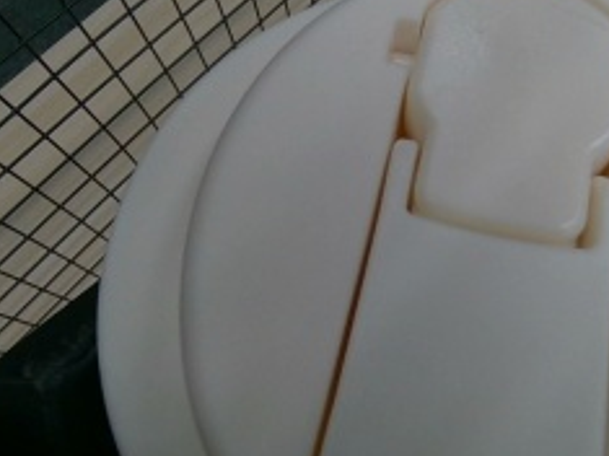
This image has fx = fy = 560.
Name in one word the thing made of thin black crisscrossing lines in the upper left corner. Mesh
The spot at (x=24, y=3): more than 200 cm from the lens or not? No.
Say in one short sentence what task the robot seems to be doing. It seems to be approaching or inspecting a round white plastic lid, though the exact task isn't clear.
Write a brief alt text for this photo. Close-up of a round off-white plastic lid beside black mesh
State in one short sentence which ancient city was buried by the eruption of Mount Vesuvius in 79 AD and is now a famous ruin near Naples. The Roman city of Pompeii was buried by that eruption.
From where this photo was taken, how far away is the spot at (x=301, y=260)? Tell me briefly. It's roughly 6 cm from the lens.
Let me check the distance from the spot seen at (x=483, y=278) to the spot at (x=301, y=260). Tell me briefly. I get 2 cm.
